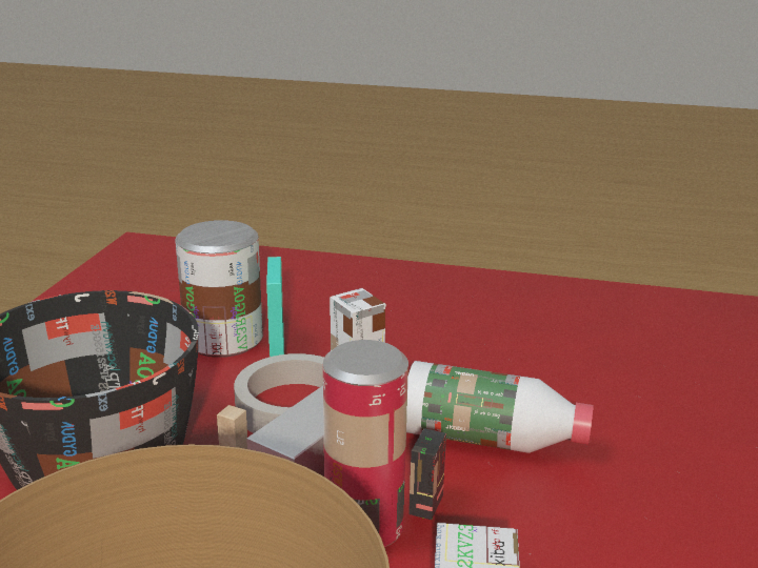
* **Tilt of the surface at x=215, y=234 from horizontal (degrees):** 0
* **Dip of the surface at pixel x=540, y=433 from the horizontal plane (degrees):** 89
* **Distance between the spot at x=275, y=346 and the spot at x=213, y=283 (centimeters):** 7.8
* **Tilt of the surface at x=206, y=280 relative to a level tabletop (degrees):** 90
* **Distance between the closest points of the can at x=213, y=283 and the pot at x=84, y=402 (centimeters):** 7.7
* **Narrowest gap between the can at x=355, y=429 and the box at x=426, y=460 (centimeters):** 0.8
